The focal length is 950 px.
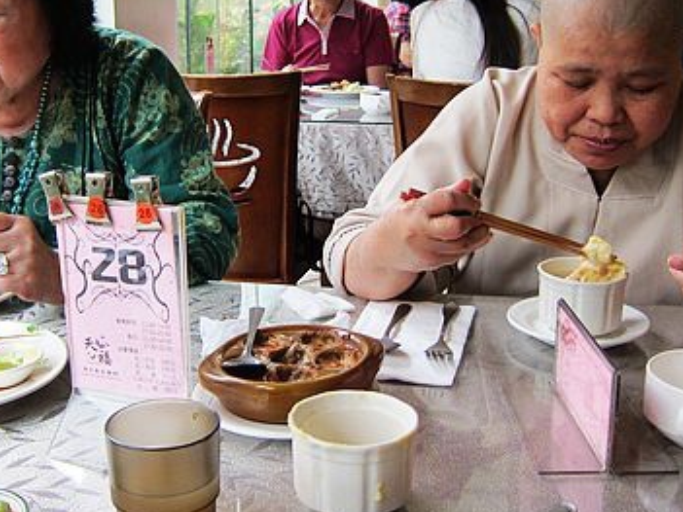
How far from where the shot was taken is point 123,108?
1601mm

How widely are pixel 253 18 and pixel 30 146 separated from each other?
4.56 meters

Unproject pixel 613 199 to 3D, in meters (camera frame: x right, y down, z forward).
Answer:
(0.41, -0.09, 1.44)

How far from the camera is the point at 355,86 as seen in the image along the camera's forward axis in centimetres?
424

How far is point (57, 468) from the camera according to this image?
91 cm

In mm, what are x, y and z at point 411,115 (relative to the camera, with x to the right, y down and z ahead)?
(215, -431, 2905)

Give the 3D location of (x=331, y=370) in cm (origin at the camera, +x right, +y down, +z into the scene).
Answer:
(-1, 12, 100)

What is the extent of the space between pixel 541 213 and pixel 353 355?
0.56 metres

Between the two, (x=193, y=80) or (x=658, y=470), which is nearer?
(x=658, y=470)

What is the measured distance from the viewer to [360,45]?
483 cm

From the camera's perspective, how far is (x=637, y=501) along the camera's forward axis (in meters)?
0.87

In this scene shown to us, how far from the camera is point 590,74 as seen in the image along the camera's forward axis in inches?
51.7

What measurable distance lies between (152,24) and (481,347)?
2526mm

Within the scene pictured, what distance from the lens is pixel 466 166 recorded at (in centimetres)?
150

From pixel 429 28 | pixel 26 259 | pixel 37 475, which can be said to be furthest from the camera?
pixel 429 28

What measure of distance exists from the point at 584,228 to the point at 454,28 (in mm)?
2042

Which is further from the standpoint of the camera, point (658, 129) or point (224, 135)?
point (224, 135)

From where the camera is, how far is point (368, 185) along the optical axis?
3.45 metres

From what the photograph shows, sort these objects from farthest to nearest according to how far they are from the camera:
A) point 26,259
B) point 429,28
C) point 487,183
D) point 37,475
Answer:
1. point 429,28
2. point 487,183
3. point 26,259
4. point 37,475

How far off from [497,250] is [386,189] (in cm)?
20

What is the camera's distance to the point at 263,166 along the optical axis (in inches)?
123

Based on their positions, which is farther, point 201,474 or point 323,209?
point 323,209

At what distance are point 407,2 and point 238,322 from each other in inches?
209
